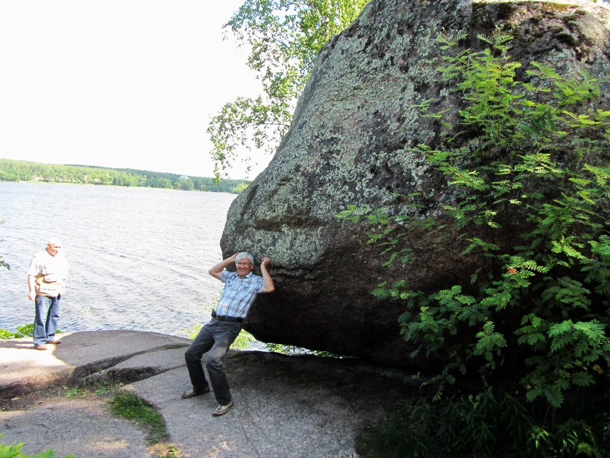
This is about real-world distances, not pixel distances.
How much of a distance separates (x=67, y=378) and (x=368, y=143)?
238 inches

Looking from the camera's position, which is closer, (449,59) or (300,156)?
(449,59)

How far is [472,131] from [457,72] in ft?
2.16

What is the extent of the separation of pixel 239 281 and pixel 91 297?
14.3m

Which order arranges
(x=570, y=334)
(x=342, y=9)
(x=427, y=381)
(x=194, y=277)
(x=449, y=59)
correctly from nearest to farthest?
(x=570, y=334) → (x=449, y=59) → (x=427, y=381) → (x=342, y=9) → (x=194, y=277)

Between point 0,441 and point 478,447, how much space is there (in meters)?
4.71

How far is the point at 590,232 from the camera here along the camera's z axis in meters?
4.12

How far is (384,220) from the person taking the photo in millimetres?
4629

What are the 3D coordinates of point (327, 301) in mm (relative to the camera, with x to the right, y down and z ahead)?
(289, 918, 5652)

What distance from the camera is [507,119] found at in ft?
13.2

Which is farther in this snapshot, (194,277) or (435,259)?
(194,277)

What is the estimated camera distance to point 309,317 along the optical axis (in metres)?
6.02

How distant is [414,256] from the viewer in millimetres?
4785

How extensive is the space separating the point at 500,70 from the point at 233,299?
3.98 metres

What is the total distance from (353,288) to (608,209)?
2.71m

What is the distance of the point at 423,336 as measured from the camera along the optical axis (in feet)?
16.2

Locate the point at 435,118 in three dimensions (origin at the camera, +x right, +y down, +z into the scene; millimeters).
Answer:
(1465, -1238, 4957)

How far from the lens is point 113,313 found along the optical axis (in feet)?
51.7

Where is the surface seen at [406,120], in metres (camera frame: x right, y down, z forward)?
(1.18, -1.26, 5.17)

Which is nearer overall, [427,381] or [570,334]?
[570,334]

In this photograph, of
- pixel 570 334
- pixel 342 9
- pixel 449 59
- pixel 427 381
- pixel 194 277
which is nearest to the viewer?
pixel 570 334

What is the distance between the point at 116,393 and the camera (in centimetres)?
605

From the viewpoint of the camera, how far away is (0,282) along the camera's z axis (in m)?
18.9
